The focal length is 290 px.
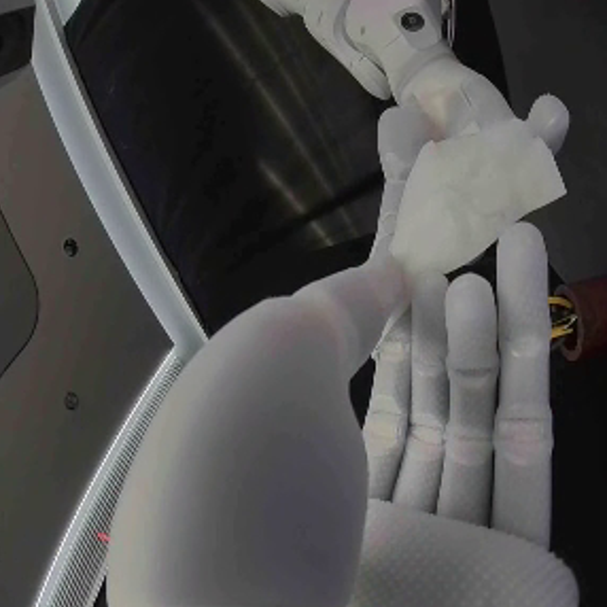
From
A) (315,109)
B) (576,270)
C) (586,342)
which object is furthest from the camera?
(315,109)

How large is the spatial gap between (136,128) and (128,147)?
0.369ft

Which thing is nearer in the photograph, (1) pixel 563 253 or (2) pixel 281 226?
(1) pixel 563 253

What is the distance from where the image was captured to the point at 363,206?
3.814ft

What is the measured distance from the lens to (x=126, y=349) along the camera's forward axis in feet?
4.11

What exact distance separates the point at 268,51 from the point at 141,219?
95.7 cm

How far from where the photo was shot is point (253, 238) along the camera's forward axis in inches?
53.58

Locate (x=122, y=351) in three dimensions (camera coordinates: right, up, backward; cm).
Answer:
(-87.3, -15.4, -122.8)

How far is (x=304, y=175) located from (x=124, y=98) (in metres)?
1.01

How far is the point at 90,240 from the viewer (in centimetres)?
117.6

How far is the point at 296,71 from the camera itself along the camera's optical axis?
0.99 metres

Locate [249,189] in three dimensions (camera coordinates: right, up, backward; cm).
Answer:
(-24.2, 40.8, -125.7)

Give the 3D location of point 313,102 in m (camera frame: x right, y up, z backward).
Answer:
(0.026, 0.622, -1.032)

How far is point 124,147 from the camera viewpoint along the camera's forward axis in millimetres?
1333

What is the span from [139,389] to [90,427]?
0.29 meters

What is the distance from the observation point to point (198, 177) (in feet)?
4.25

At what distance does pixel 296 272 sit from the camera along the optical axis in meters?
1.38

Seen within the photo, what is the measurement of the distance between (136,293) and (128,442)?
591mm

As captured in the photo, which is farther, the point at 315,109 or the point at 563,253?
the point at 315,109

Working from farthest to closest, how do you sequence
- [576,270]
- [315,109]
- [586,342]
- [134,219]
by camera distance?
1. [134,219]
2. [315,109]
3. [576,270]
4. [586,342]

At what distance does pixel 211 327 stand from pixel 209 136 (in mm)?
887

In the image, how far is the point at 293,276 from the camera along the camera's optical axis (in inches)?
54.83

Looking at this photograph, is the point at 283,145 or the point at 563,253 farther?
the point at 283,145
